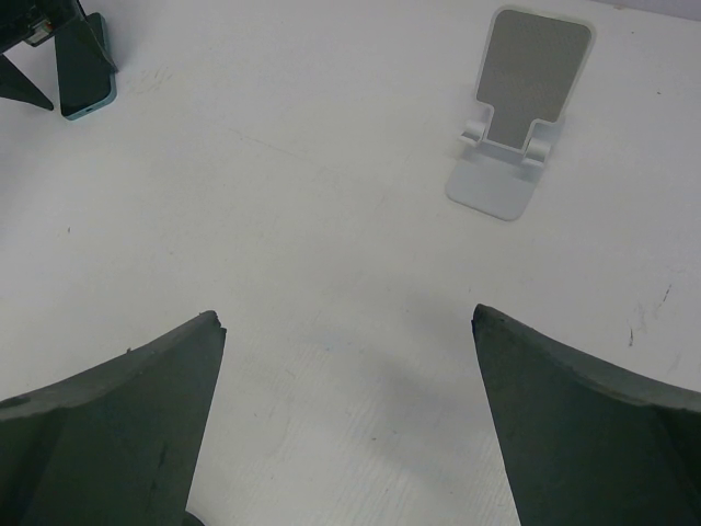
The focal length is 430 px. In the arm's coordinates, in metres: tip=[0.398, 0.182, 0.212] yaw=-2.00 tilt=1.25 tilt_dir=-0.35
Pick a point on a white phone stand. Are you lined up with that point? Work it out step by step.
White phone stand: at (537, 54)
Spot straight below the gripper: (405, 378)
Error right in the image ≈ 0.106 m
Error up in the image ≈ 0.192 m
Image right, in the arm's axes = (cos(yaw), sin(yaw)) = (cos(-2.00), sin(-2.00)) = (-0.416, -0.909)
Image up, in the arm's axes = (-sin(yaw), cos(yaw)) = (0.909, -0.416)
Move = error right * image right + error up * image up = 0.106 * (-0.416, -0.909) + 0.192 * (0.909, -0.416) = (0.130, -0.176) m
Target = tip + move = (0.398, 0.182) + (0.130, -0.176) = (0.528, 0.006) m
Distance to move = sqrt(0.130^2 + (-0.176)^2) = 0.219 m
Lined up (within 0.02 m)? 0.219 >= 0.02, so no
